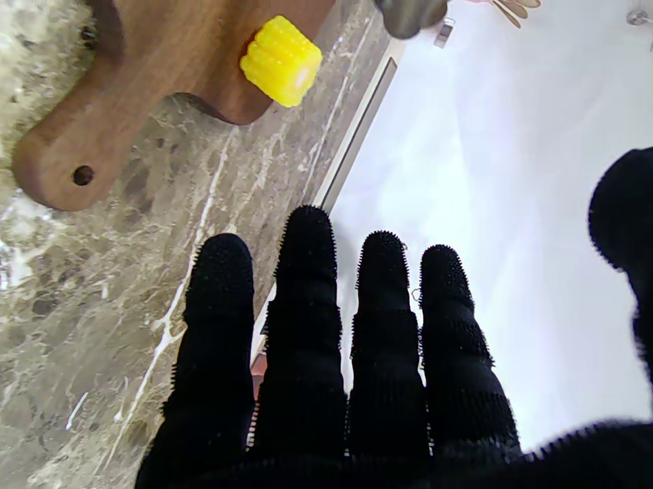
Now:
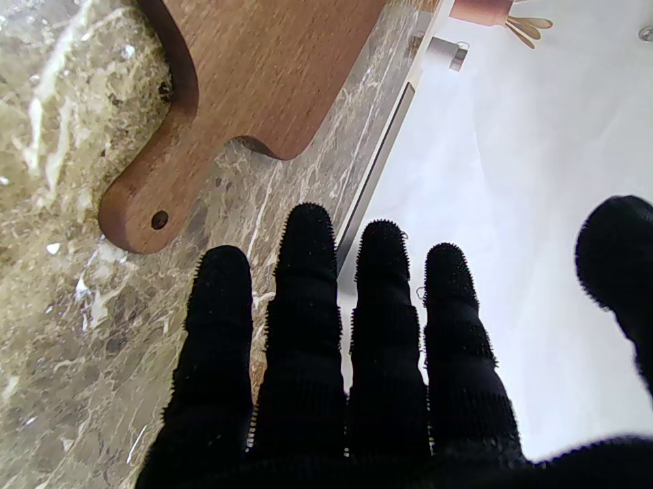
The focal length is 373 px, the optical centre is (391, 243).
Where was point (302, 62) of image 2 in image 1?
[255, 20]
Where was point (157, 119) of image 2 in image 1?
[80, 67]
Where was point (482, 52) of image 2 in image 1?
[467, 31]
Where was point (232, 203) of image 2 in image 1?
[179, 167]
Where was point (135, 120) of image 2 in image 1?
[53, 65]
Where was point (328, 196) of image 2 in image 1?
[296, 169]
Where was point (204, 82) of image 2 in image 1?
[130, 28]
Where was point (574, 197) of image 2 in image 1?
[552, 182]
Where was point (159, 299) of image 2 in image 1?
[94, 262]
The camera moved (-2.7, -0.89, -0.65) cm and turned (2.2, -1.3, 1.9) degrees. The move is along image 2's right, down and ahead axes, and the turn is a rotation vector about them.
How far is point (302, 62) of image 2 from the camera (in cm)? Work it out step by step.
In image 1: (255, 20)
Lens distortion: small
With the camera's turn undone = (255, 20) rotated by (-2.2, 1.3, -1.9) degrees = (260, 45)
Disparity in x = 260 - 302 = -42 px
Pixels from centre = 260 - 391 = -131 px
Depth = (focal length * move right - pixels from centre * move ahead) / disparity = (373 * (-2.7) - (-131) * (-0.65)) / (-42) = (-1007.1 - 85.15) / (-42) = -1092.25 / (-42) = 26.0 cm
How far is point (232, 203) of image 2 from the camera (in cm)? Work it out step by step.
In image 1: (179, 167)
Lens distortion: small
With the camera's turn undone = (179, 167) rotated by (-2.2, 1.3, -1.9) degrees = (189, 189)
Disparity in x = 189 - 232 = -43 px
Pixels from centre = 189 - 391 = -202 px
Depth = (focal length * move right - pixels from centre * move ahead) / disparity = (373 * (-2.7) - (-202) * (-0.65)) / (-43) = (-1007.1 - 131.3) / (-43) = -1138.4 / (-43) = 26.5 cm
